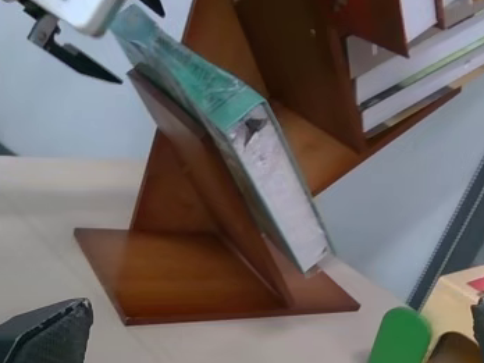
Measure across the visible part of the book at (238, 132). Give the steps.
True size ≈ 22.4 cm
Edge pixels: (146, 14), (329, 250)
Size in pixels = sqrt((329 - 146)^2 + (250 - 14)^2) = 299 px
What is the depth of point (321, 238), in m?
0.40
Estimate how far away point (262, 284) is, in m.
0.55
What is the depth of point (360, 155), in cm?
47.4
